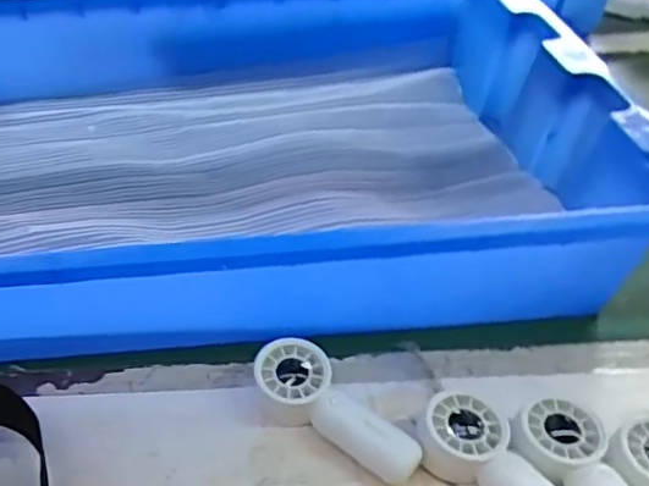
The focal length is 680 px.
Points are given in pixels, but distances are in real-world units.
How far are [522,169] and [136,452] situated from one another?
42.5cm

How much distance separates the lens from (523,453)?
0.408 metres

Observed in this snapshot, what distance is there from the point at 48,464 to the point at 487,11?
56.7 cm

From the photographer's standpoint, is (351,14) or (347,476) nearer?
(347,476)

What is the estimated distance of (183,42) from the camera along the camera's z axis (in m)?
0.682

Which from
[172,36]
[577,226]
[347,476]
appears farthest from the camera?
[172,36]

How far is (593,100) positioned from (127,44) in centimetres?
42.2

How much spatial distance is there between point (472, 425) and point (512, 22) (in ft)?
1.342

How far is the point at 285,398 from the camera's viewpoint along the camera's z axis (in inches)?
16.31

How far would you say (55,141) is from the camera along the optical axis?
64.6 centimetres

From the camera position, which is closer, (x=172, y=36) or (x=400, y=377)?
(x=400, y=377)

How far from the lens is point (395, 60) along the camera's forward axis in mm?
759

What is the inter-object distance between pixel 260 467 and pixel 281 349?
0.245ft

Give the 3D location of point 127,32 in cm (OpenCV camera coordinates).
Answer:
(-20.1, -21.3, 68.4)

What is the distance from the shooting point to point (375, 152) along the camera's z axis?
656mm

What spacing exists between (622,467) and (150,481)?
26.4 cm

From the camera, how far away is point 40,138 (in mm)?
645

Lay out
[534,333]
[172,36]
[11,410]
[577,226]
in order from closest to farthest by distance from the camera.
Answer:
[11,410], [577,226], [534,333], [172,36]

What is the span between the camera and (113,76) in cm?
68.9

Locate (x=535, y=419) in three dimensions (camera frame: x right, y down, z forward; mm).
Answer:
(119, 104, 421)

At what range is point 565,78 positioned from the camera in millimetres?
603

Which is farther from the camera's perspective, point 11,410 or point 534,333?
point 534,333

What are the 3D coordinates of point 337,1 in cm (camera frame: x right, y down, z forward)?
(0.7, -23.7, 71.7)
